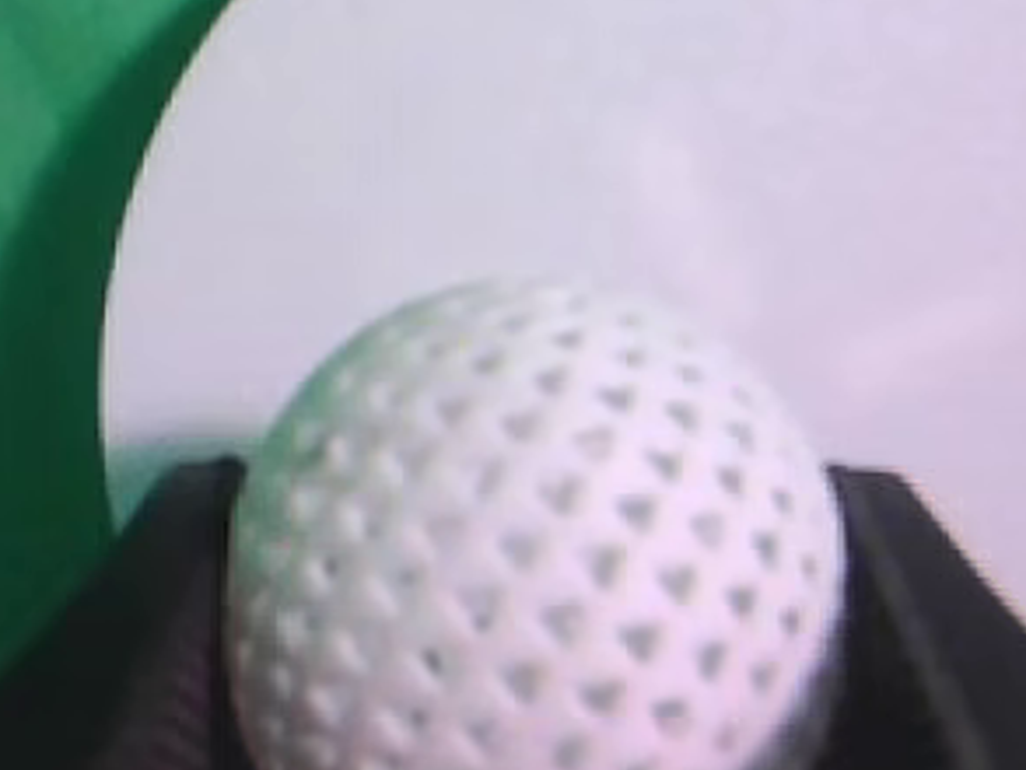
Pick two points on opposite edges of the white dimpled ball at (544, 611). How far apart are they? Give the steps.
True size: about 3.5 cm
Endpoints: (231, 572), (833, 647)
Apparent size = sqrt((833 - 231)^2 + (647 - 572)^2) = 607 px
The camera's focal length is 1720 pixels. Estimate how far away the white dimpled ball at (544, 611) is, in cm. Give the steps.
Depth = focal length * true size / apparent size = 1720 * 3.5 / 607 = 9.9 cm
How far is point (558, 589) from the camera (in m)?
0.094
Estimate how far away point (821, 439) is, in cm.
16.3
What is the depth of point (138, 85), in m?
0.176
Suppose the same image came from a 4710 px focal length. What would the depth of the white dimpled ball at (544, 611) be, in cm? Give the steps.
Depth = focal length * true size / apparent size = 4710 * 3.5 / 607 = 27.2 cm
